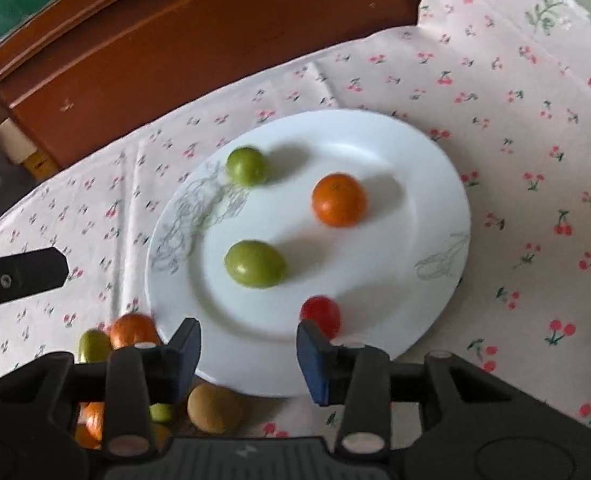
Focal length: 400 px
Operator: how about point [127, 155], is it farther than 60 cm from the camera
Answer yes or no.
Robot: no
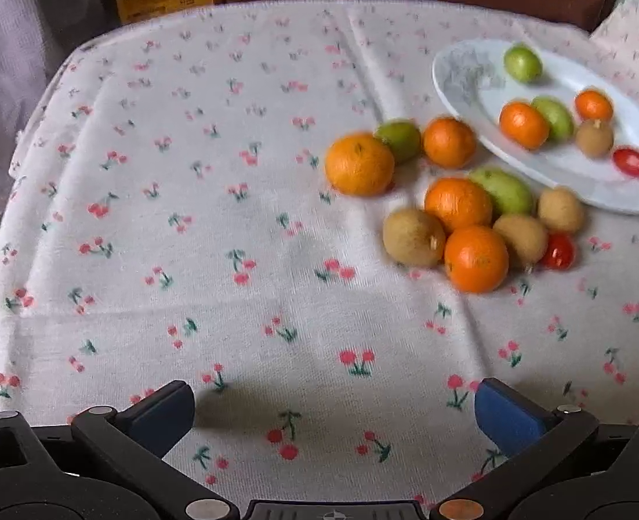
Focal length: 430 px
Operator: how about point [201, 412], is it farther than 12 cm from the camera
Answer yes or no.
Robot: yes
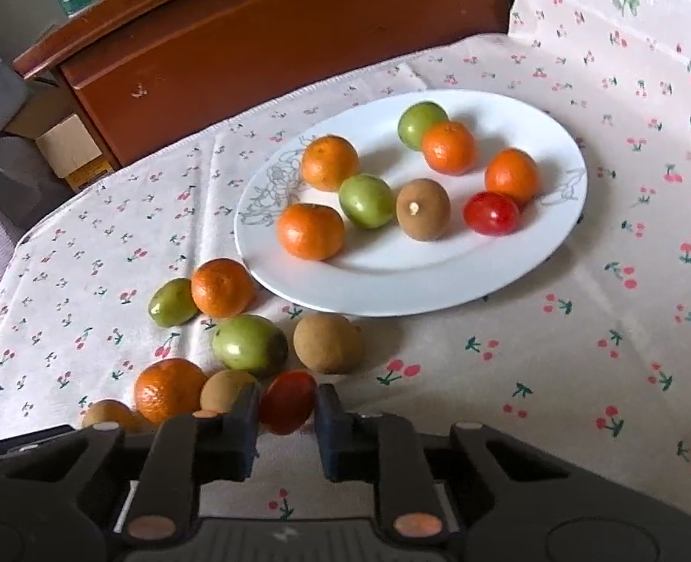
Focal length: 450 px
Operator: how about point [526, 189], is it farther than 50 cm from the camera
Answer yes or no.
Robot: no
